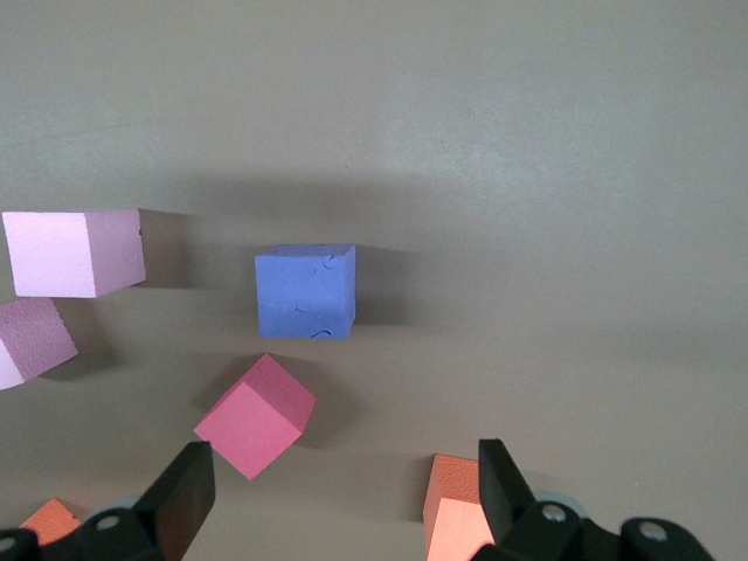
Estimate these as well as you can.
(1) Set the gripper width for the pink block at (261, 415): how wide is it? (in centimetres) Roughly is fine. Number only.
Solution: 8
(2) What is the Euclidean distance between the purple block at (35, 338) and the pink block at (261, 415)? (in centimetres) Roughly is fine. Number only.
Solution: 20
